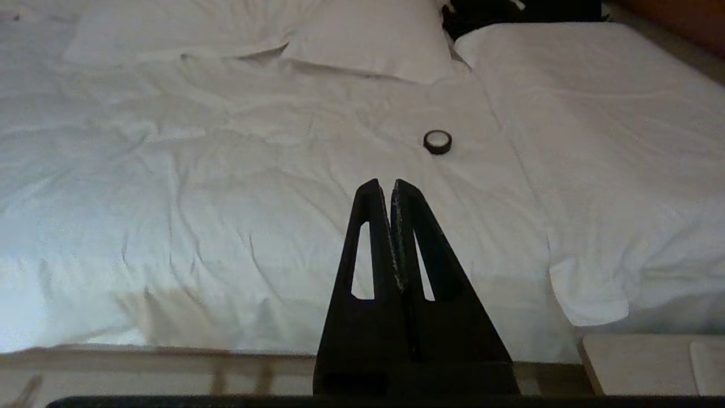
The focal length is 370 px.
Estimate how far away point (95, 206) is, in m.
0.577
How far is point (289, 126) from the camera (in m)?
0.753
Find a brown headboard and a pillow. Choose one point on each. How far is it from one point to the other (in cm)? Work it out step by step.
Brown headboard: pixel (686, 21), depth ≈ 84.8 cm
Pillow: pixel (378, 37), depth ≈ 88.5 cm
Offset in the image plane ≈ 71.5 cm
Depth offset = 88.5 - 84.8 = 3.7 cm
Distance = sqrt(offset in the image plane^2 + depth offset^2) = sqrt(71.5^2 + 3.7^2) = 71.6 cm
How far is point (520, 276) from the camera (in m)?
0.536
